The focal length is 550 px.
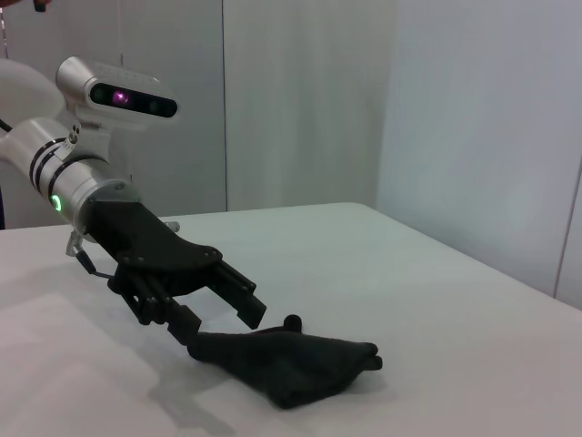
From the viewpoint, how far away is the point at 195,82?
1802 mm

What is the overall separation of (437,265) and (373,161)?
0.491 metres

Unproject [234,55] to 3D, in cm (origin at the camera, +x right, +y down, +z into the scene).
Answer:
(-20.3, -53.1, 178.0)

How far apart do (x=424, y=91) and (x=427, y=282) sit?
32.0cm

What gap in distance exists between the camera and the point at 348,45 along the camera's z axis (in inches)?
46.75

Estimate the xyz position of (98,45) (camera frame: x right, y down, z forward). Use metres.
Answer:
(-0.603, -0.529, 1.689)

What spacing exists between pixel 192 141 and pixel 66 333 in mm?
1416

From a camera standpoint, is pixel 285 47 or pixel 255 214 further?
pixel 285 47

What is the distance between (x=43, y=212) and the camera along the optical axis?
173.0cm

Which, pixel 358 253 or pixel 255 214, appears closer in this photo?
pixel 358 253

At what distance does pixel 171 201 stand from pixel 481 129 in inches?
53.08

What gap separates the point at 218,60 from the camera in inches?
71.30

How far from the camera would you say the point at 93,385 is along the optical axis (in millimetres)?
422

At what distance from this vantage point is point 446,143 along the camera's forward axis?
778 millimetres

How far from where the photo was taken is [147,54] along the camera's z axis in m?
1.738

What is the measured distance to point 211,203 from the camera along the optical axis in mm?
1947

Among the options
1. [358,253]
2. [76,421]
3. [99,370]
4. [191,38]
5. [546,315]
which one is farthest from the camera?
[191,38]

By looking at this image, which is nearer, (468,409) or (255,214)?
(468,409)

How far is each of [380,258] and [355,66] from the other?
604 millimetres

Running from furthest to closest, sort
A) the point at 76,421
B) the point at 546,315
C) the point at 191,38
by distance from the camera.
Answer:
the point at 191,38 → the point at 546,315 → the point at 76,421

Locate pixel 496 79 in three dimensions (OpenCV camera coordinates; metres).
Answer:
(0.247, -0.174, 0.688)

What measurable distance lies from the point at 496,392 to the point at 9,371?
0.380m

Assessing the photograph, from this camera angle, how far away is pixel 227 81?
185.1 cm
